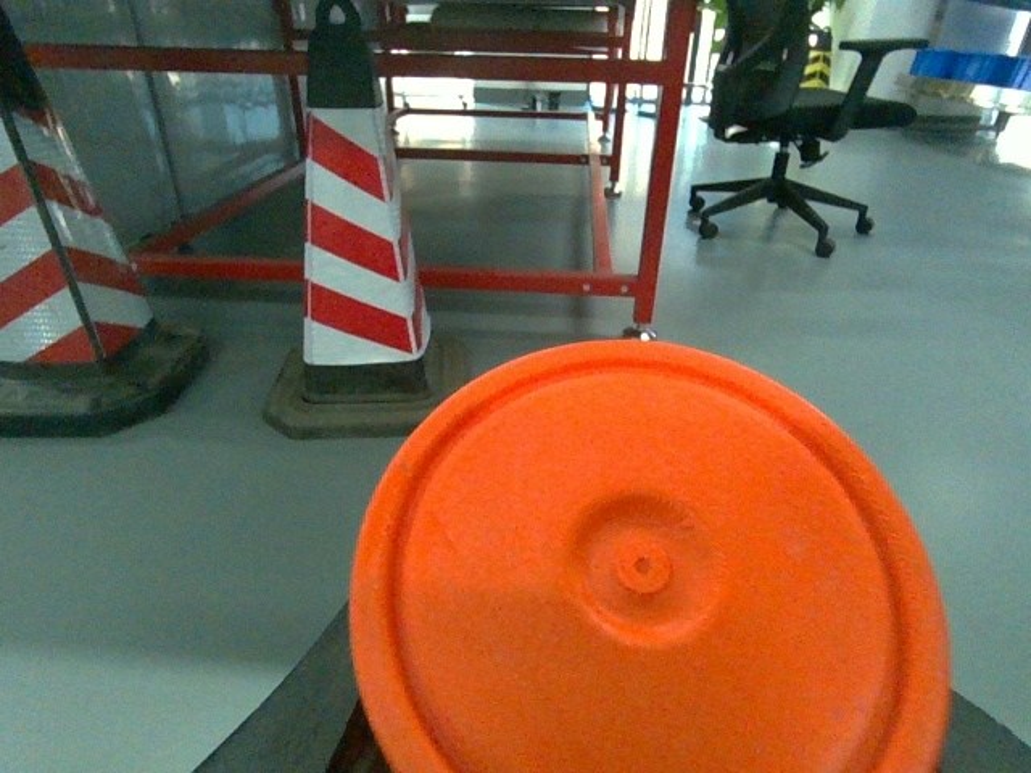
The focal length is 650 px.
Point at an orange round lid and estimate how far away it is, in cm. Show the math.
Location: (632, 562)
Endpoints: (356, 557), (925, 557)
Apparent span = 925 - 356 = 569 px
True span: about 5.5 cm
Depth = focal length * true span / apparent span = 650 * 5.5 / 569 = 6.3 cm
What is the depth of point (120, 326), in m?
1.18
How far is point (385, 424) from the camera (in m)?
1.12
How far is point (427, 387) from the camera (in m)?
1.19
